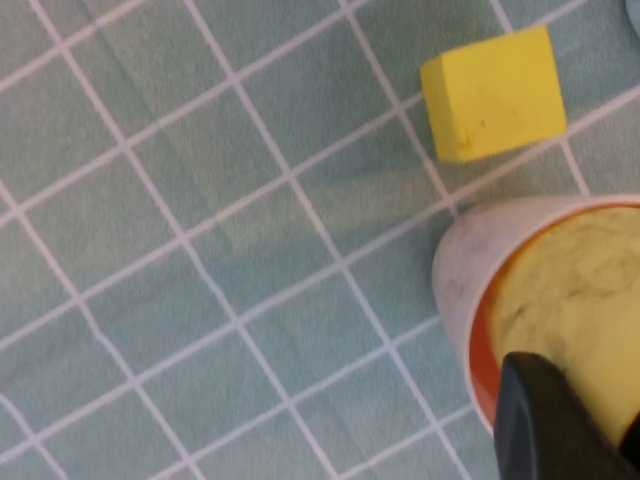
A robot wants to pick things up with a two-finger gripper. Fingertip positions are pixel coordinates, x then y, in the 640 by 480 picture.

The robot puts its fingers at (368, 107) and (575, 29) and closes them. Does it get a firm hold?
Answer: Yes

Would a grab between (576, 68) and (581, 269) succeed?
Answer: No

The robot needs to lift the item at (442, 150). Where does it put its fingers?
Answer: [[381, 129], [575, 69]]

